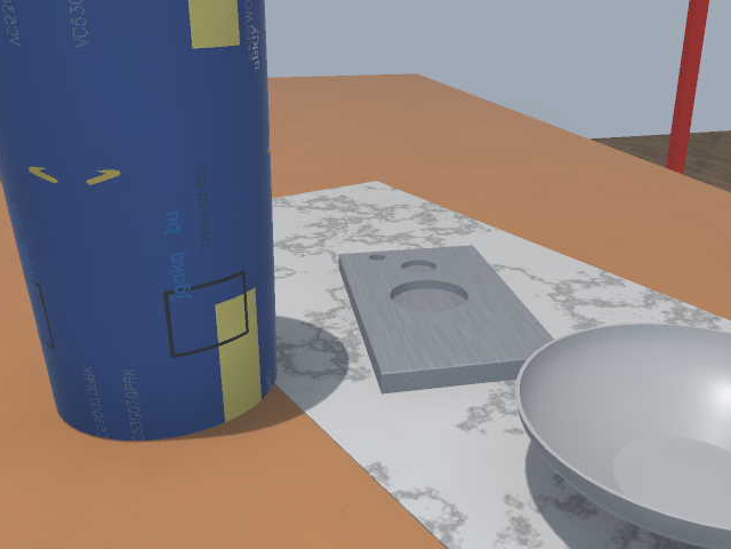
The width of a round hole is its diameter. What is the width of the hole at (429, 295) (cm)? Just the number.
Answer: 4
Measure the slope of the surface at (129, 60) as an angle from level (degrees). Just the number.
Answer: 89
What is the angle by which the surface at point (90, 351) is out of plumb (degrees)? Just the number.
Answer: 2
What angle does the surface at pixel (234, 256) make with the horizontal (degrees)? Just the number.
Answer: 88
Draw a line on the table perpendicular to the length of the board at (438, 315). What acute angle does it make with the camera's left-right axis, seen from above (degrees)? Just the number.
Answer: 9
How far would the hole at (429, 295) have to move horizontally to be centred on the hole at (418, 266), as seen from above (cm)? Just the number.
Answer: 4
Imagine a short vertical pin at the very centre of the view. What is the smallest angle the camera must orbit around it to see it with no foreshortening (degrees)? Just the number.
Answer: 22
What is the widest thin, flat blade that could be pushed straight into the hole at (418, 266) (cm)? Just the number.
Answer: 2
